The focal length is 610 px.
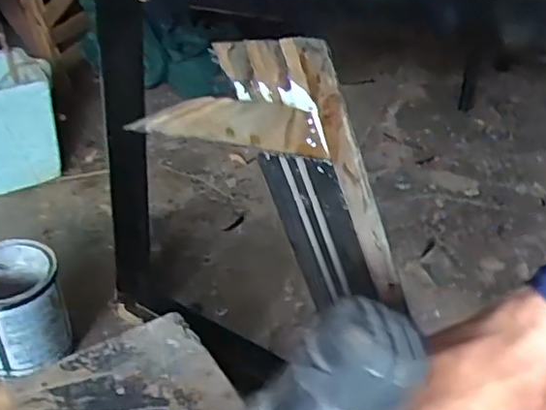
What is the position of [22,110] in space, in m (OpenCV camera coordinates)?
(-0.620, -0.235, 1.506)

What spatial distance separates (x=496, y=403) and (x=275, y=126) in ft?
0.51

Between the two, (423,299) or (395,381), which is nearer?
(395,381)

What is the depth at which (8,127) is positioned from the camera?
4.959 ft

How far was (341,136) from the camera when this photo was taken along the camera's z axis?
325 mm

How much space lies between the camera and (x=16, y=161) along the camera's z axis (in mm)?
1556

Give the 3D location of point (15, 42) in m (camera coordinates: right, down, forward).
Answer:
(-0.948, -0.598, 2.235)

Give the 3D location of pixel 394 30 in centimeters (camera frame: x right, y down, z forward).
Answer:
(21.8, -31.2, 108.9)

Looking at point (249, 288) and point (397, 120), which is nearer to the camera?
point (249, 288)

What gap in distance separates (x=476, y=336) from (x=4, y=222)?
1369mm

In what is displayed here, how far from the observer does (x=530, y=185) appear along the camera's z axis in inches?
63.01

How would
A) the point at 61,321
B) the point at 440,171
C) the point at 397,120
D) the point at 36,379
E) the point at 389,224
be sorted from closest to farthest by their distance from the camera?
1. the point at 36,379
2. the point at 61,321
3. the point at 389,224
4. the point at 440,171
5. the point at 397,120

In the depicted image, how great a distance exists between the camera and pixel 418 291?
4.213 ft

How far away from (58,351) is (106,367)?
59.0 cm

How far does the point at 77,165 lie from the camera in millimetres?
1716

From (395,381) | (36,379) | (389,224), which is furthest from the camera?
(389,224)

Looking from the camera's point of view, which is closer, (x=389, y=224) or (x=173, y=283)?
(x=173, y=283)

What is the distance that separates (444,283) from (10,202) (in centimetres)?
106.3

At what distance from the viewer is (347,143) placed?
1.080 ft

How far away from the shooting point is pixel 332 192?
33.7 centimetres

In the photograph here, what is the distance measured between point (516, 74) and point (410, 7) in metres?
0.98

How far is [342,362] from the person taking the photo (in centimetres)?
23.2

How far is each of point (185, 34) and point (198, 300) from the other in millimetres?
1080
